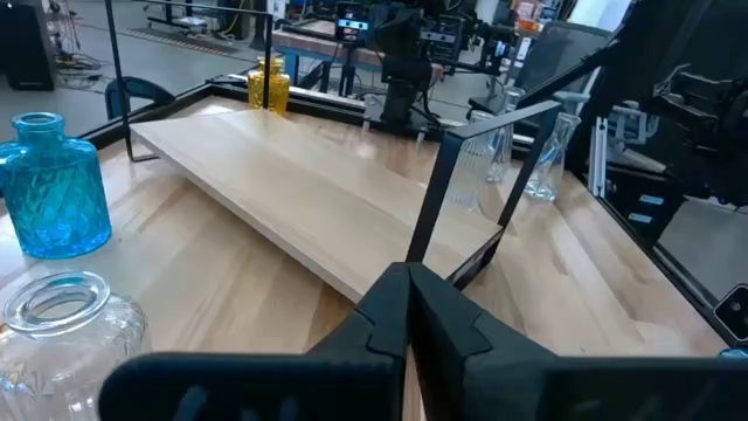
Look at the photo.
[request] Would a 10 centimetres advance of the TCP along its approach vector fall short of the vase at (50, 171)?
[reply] Yep.
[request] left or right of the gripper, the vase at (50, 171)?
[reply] Left.
